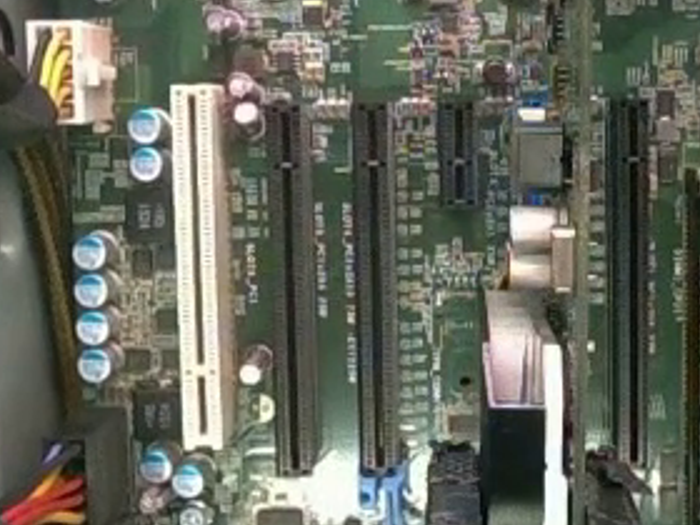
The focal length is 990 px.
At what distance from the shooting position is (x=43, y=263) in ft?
0.821

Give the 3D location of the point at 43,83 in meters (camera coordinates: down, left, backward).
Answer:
(-0.038, 0.064, -0.215)

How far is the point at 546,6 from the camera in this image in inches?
9.06

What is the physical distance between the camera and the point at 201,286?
0.784 feet

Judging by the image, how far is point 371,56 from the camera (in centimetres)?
23.7

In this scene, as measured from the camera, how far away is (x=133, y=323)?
0.253 m

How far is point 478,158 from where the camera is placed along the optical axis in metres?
0.236

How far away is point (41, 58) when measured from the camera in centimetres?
21.8

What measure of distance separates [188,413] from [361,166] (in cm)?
7.1

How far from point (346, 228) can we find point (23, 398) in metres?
0.085

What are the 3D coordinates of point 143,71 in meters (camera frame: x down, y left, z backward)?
(-0.047, 0.049, -0.244)

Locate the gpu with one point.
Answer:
(526, 413)

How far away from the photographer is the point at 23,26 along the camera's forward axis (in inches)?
9.50

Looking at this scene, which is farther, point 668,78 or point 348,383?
point 348,383

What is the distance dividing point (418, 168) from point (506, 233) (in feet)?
0.088

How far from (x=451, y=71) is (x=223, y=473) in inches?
4.52
